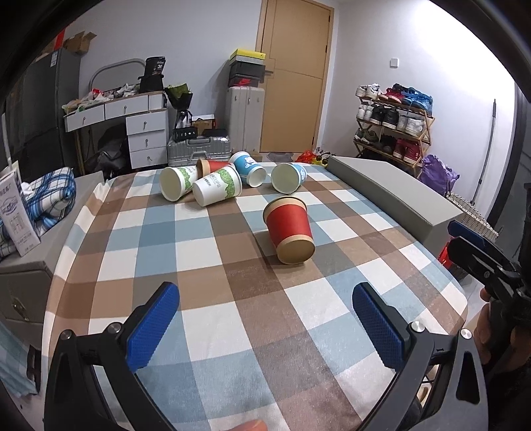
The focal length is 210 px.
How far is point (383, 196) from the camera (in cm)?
46.6
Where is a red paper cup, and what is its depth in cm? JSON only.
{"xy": [286, 220], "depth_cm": 27.9}
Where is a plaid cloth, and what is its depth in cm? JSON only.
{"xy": [264, 338], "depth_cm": 19.0}
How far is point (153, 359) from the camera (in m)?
0.148
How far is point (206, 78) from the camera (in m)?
1.569
